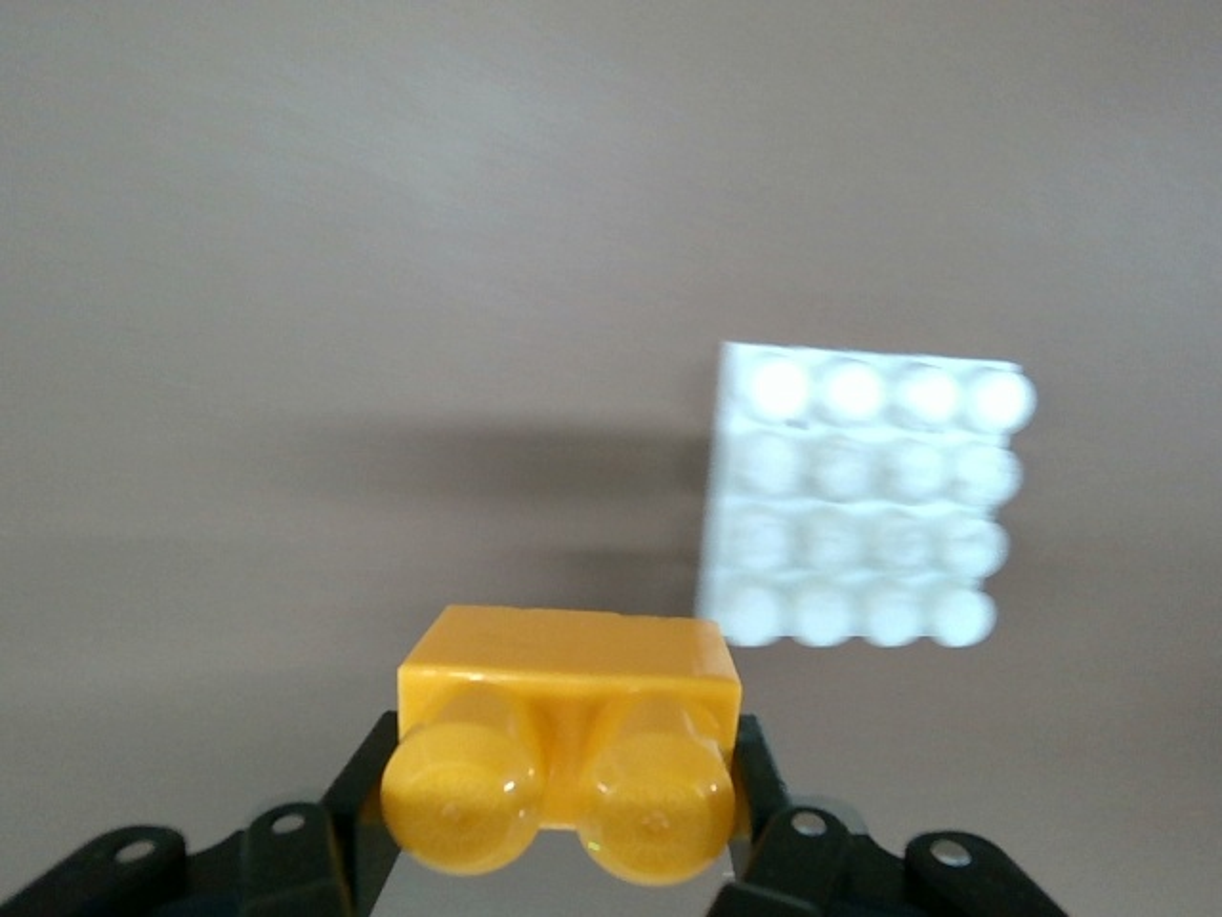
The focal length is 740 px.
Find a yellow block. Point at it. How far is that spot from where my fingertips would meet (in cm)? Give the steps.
Where the fingertips would meet: pixel (570, 746), depth ≈ 16.4 cm
Yellow block: pixel (587, 721), depth ≈ 13.4 cm
Forward = object depth - fingertip depth = 13.4 - 16.4 = -3.0 cm
Right of the fingertips ≈ 0.5 cm
Down from the fingertips ≈ -1.6 cm
Distance = √(forward² + right² + down²) = √((-3.0)² + 0.5² + (-1.6)²) = 3.4 cm
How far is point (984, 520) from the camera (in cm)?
33.3
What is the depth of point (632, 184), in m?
0.289
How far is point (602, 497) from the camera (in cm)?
31.5
